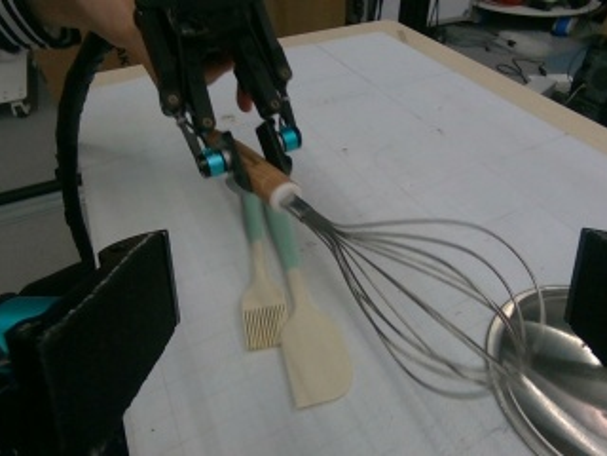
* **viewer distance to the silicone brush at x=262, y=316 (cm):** 29
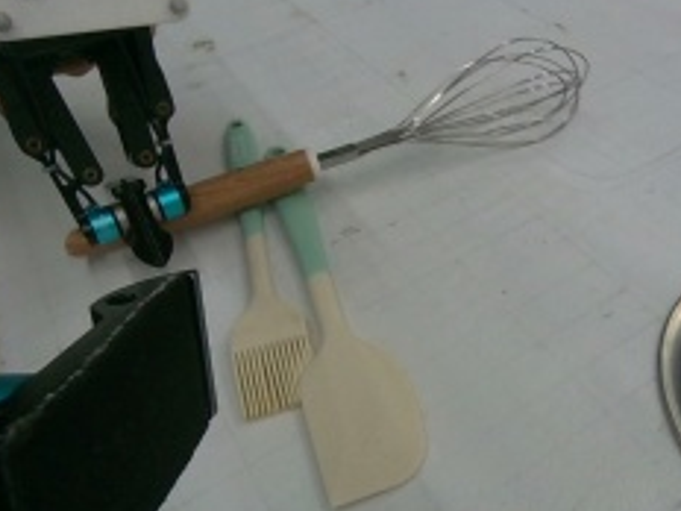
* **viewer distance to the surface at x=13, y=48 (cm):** 23
